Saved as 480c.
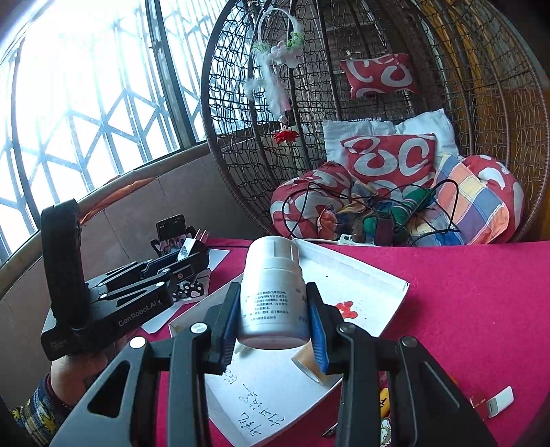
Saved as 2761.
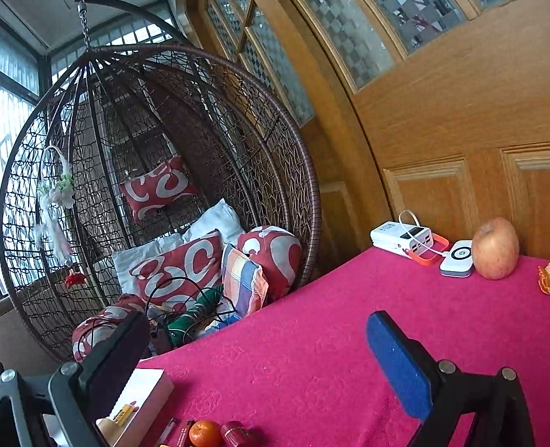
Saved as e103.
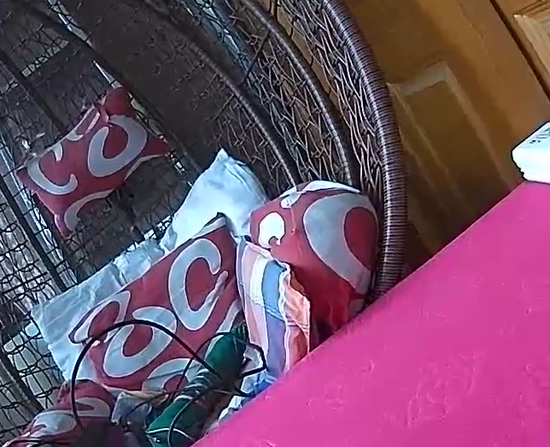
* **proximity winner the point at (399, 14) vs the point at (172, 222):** point at (399, 14)
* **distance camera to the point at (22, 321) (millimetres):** 1019
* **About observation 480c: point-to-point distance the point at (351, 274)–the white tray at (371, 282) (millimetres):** 43
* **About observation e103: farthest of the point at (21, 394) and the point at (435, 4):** point at (21, 394)
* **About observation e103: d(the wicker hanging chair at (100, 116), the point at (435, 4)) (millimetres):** 708
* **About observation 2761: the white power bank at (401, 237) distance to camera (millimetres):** 458
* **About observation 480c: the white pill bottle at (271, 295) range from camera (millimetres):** 96
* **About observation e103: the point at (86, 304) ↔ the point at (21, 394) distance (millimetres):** 228
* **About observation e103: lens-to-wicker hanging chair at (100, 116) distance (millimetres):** 1016
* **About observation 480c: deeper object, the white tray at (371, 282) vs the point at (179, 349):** white tray at (371, 282)
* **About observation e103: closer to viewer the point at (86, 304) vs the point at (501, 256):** point at (501, 256)
